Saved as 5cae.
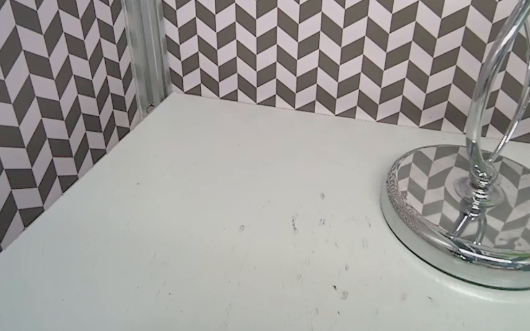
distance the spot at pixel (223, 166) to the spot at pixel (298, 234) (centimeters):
10.5
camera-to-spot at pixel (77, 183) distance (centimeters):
38.1
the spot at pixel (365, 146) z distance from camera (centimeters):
43.1
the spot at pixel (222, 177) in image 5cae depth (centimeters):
38.6
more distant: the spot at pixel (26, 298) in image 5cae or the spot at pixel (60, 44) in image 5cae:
spot at pixel (60, 44) in image 5cae
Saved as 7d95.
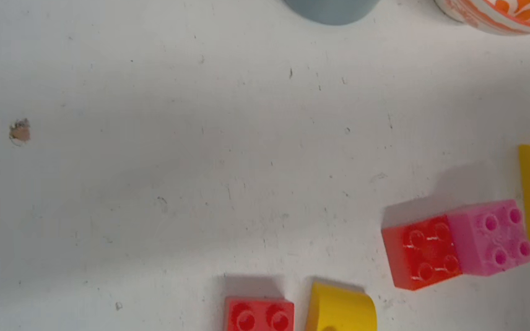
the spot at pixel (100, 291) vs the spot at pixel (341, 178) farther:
spot at pixel (341, 178)
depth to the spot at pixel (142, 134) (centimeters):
22.5
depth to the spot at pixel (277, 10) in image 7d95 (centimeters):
25.3
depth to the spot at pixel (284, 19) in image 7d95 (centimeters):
25.4
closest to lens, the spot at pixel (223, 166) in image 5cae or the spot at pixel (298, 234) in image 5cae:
spot at pixel (298, 234) in image 5cae
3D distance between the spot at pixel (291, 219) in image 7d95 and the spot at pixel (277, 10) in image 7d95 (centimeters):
12.0
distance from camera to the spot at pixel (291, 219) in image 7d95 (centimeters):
23.6
